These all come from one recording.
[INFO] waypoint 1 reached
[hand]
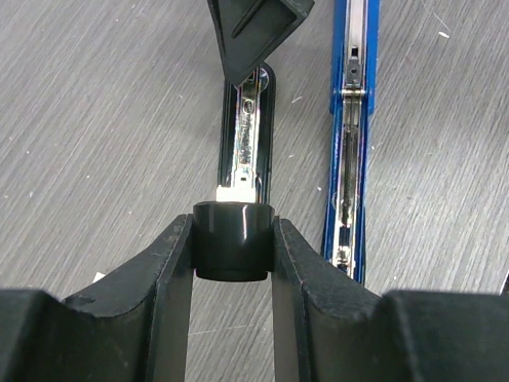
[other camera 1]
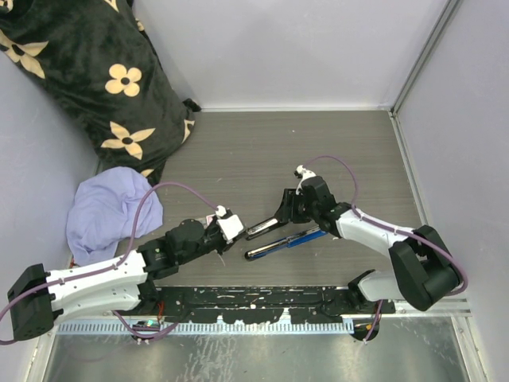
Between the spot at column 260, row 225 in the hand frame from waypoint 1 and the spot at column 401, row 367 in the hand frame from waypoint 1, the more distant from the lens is the spot at column 260, row 225 in the hand frame from waypoint 1.
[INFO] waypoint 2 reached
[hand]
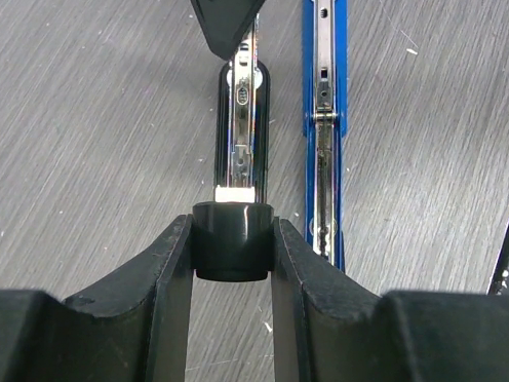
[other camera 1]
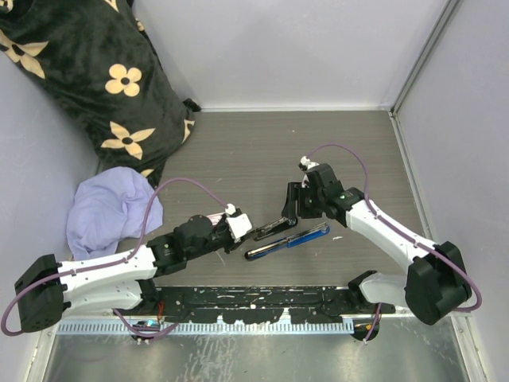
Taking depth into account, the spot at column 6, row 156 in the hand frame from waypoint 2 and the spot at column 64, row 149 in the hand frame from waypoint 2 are 5.7 centimeters apart.
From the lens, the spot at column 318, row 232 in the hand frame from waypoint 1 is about 28.2 centimeters away.
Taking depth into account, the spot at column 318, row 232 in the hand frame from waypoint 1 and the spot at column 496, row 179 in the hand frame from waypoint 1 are 12.3 centimeters apart.
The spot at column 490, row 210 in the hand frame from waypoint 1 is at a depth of 26.8 centimeters.
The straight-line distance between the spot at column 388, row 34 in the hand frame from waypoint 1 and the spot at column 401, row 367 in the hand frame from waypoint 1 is 33.8 centimeters.
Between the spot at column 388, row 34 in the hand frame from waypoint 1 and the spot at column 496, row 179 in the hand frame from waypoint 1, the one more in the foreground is the spot at column 496, row 179 in the hand frame from waypoint 1.
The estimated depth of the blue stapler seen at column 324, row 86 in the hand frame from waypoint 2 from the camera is 28.8 centimeters.
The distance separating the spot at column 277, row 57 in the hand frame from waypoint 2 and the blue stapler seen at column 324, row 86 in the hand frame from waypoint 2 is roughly 6.6 centimeters.
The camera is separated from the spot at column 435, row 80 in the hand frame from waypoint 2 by 30.5 centimeters.
